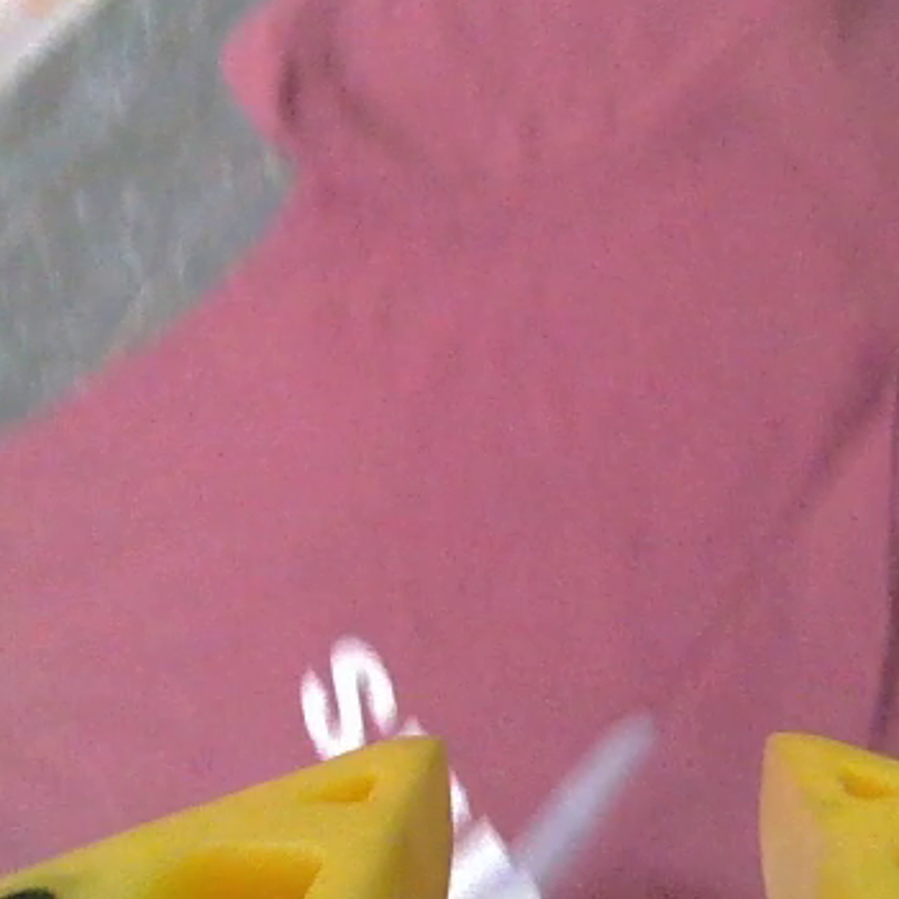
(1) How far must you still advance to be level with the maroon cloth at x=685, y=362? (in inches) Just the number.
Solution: 6.8
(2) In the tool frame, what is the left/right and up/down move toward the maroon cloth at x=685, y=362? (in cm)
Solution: right: 2.1 / down: 3.2
